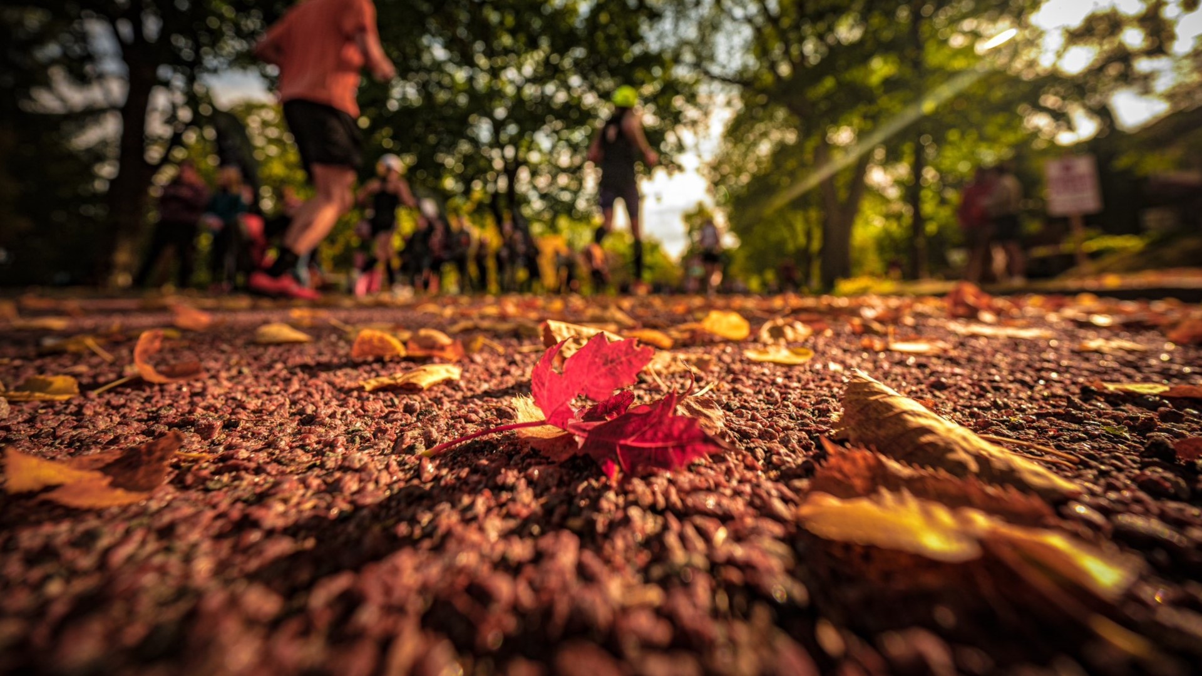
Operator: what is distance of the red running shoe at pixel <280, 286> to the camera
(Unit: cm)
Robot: Approximately 208.0 cm.
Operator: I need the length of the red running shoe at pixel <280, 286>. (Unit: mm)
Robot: Roughly 270 mm at its longest.
